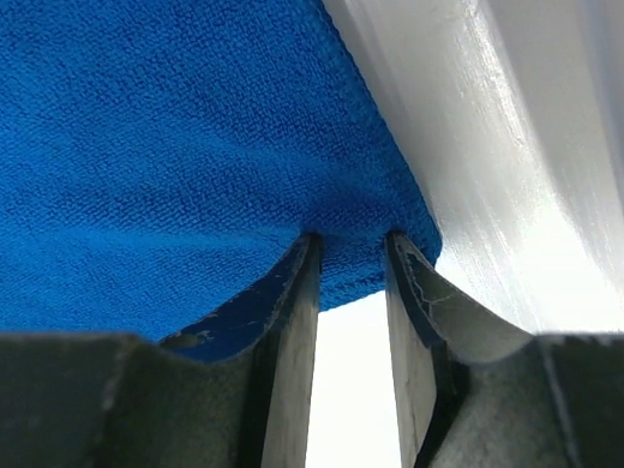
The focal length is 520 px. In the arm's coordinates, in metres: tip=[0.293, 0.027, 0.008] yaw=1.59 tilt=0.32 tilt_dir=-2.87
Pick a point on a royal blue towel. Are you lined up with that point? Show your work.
Royal blue towel: pixel (117, 125)
Where the gripper would land: (350, 240)
Error right in the image ≈ -0.060 m
Error up in the image ≈ 0.035 m
Image right, in the arm's axes = (cos(yaw), sin(yaw)) = (cos(1.59), sin(1.59)) = (-0.019, 1.000)
Image up, in the arm's axes = (-sin(yaw), cos(yaw)) = (-1.000, -0.019)
Move = error right × image right + error up × image up = -0.060 × (-0.019, 1.000) + 0.035 × (-1.000, -0.019) = (-0.034, -0.061) m
Goal = tip + move = (0.293, 0.027) + (-0.034, -0.061) = (0.259, -0.034) m
Distance to move = √((-0.034)² + (-0.061)²) = 0.070 m
Lined up (within 0.02 m)? 0.070 ≥ 0.02, so no
